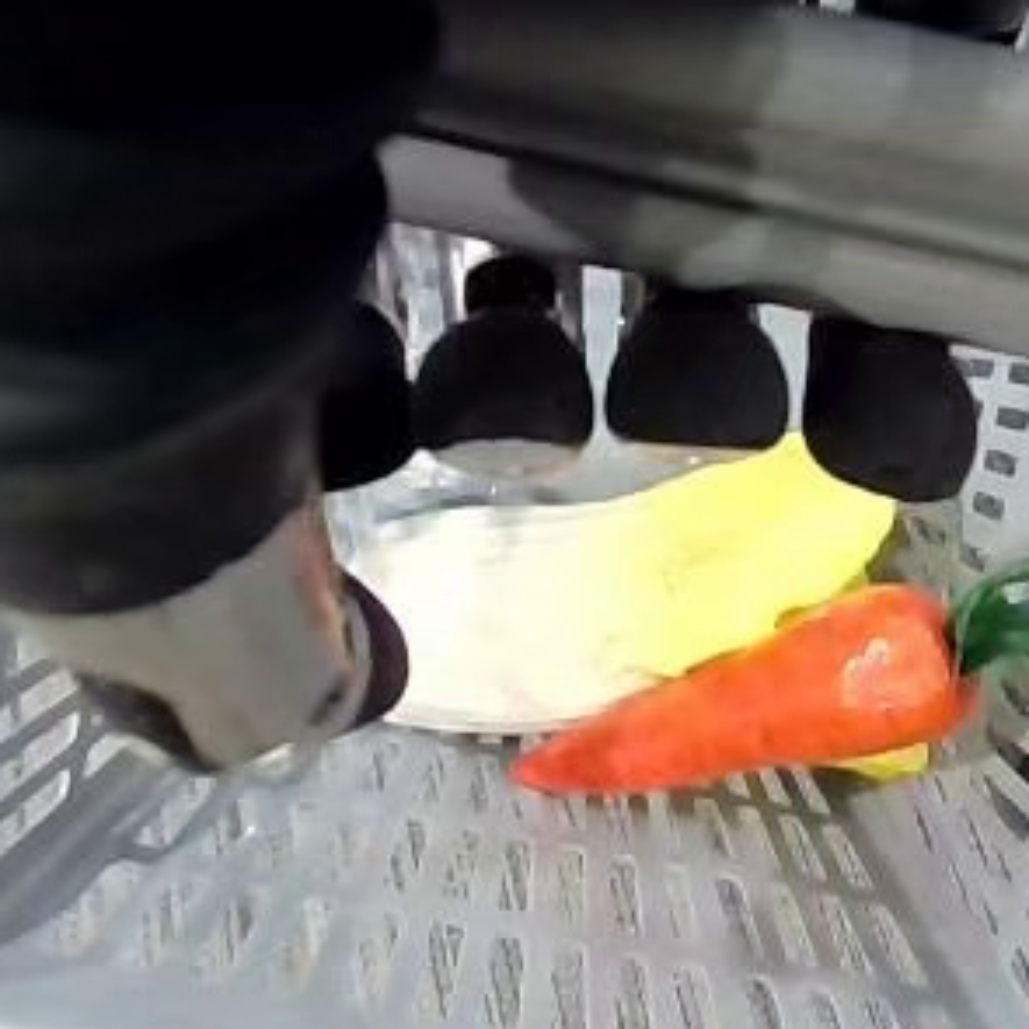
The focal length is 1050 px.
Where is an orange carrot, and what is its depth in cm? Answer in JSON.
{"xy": [856, 678], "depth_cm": 30.0}
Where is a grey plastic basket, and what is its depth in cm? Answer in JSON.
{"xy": [943, 1002], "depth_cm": 27.9}
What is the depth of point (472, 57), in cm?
7.5
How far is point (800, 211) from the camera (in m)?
0.08
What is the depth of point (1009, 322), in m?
0.09
